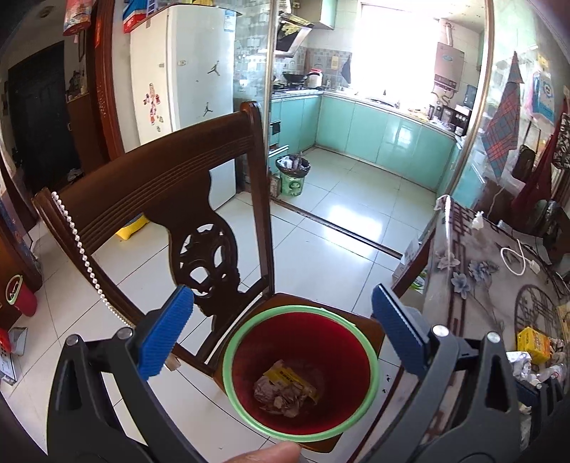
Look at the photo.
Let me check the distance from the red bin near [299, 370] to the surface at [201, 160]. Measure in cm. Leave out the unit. 52.0
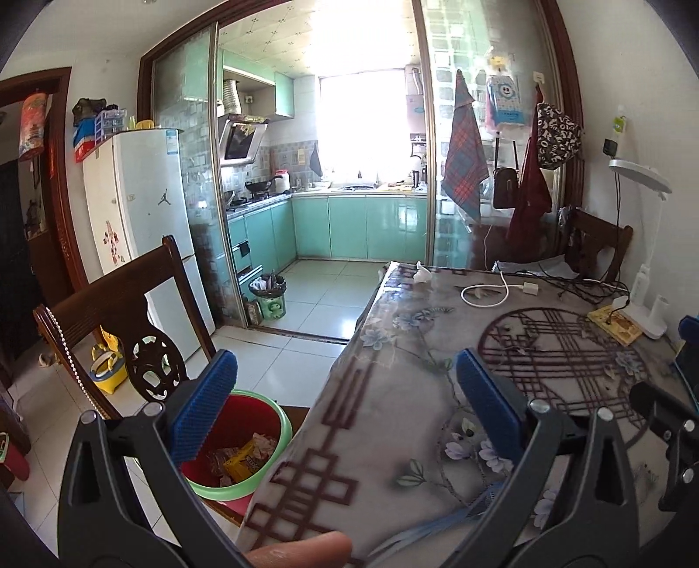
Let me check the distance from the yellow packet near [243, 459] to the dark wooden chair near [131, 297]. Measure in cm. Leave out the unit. 42.4
